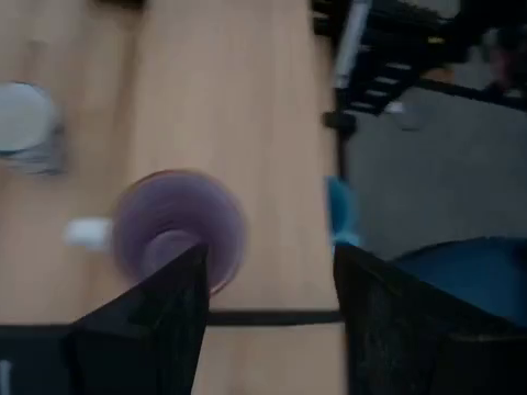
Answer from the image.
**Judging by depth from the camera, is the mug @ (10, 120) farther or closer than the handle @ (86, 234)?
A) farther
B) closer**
A)

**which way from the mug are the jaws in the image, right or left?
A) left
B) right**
B)

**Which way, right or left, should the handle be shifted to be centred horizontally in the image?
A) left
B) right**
B)

